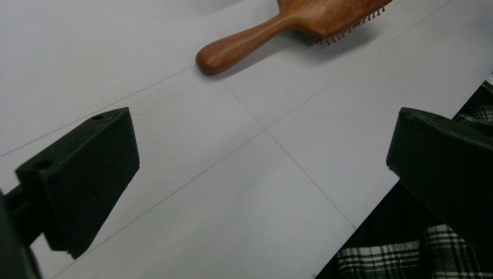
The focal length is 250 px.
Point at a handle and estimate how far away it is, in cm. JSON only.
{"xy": [224, 51], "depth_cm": 23.2}
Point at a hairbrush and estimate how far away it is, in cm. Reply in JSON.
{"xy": [322, 19], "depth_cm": 24.7}
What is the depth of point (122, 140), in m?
0.080
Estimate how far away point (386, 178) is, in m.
0.220
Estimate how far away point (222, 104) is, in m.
0.226
